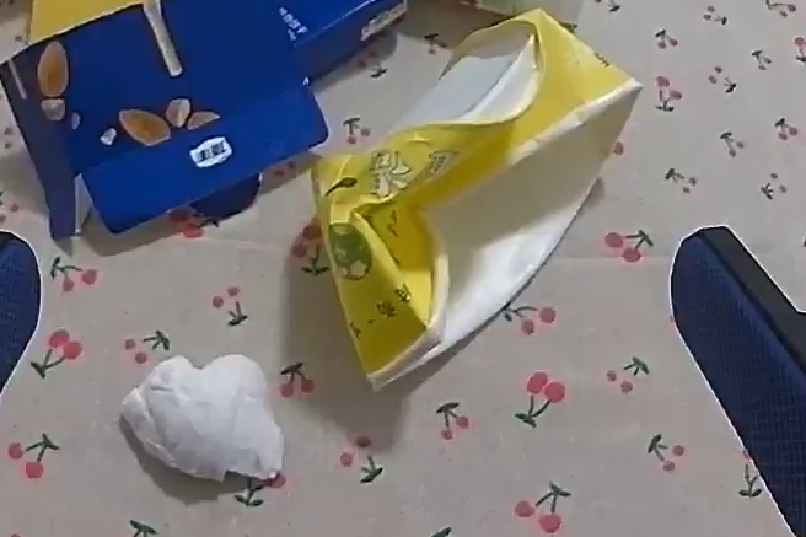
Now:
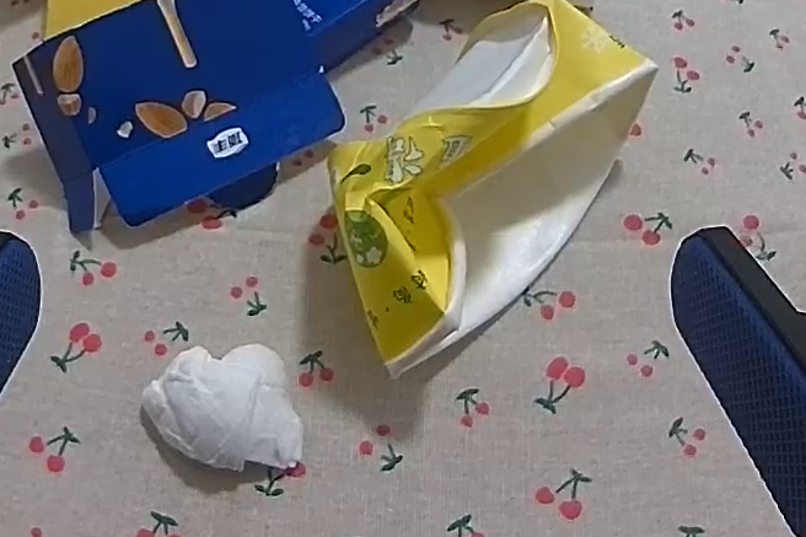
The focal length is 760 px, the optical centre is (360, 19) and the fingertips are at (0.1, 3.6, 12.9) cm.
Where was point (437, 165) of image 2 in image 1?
[422, 180]
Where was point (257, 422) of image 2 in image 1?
[238, 431]
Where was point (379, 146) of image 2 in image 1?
[364, 160]
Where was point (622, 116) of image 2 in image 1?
[605, 134]
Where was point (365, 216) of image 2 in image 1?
[350, 229]
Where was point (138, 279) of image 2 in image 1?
[118, 286]
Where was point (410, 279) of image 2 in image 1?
[394, 292]
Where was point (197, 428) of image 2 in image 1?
[178, 437]
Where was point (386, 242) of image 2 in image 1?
[370, 255]
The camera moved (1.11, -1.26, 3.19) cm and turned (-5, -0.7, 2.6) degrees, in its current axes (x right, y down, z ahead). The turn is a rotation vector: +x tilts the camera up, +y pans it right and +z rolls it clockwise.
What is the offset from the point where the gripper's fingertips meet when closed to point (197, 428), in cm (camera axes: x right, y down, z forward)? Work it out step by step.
Same point in image 1: (178, 437)
Lens distortion: too large to triangulate
Depth ≈ 17.9 cm
Right of the camera ≈ -4.4 cm
Down from the camera ≈ 10.9 cm
Offset = (right, down, depth) - fingertips = (-4.4, 10.9, 17.9) - (0.1, 3.6, 12.9) = (-4.5, 7.3, 5.0) cm
Between the fingers? no
